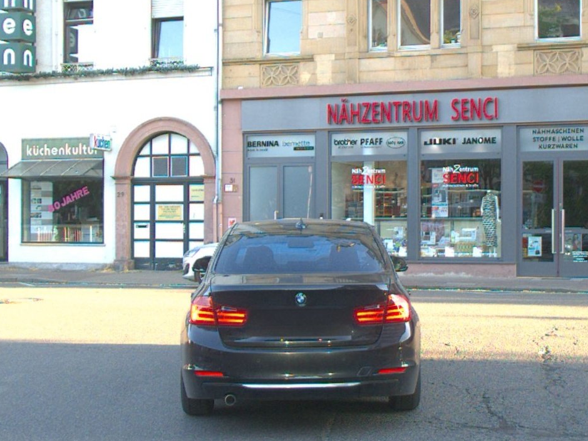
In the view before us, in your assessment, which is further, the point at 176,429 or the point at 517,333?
the point at 517,333

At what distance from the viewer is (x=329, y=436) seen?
265 inches

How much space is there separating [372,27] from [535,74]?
21.2 ft

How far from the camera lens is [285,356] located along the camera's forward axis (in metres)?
6.75

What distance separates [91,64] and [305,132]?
11769mm

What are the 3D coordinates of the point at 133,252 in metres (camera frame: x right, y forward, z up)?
(-4.42, 28.39, -0.85)

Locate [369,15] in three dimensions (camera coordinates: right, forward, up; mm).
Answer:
(1923, 25782, 4989)

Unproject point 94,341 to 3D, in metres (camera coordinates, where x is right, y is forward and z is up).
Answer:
(-2.40, 12.43, -1.39)

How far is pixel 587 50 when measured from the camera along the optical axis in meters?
23.6

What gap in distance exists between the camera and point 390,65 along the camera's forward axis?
25380 millimetres

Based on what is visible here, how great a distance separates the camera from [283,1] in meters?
26.9

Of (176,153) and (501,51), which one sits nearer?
(501,51)

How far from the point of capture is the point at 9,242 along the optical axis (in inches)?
1175

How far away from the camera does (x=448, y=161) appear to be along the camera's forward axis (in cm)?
2836

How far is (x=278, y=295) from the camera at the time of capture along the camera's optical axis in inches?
267

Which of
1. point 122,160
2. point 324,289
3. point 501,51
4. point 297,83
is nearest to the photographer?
point 324,289

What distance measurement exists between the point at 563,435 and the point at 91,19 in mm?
30692

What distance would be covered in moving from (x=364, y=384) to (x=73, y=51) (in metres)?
24.5

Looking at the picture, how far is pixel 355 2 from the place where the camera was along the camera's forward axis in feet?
84.4

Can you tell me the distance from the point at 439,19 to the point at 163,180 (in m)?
8.70

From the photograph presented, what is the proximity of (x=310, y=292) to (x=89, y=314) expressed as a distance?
9.48 m

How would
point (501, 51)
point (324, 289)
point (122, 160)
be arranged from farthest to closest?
point (122, 160) > point (501, 51) > point (324, 289)

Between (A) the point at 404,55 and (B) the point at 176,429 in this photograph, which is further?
(A) the point at 404,55
